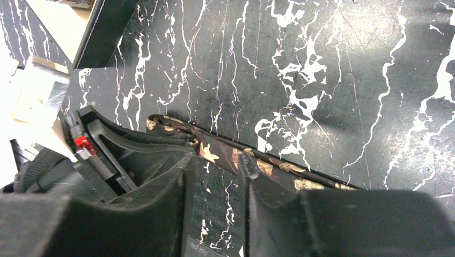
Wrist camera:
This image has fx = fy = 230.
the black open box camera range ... 282 millimeters
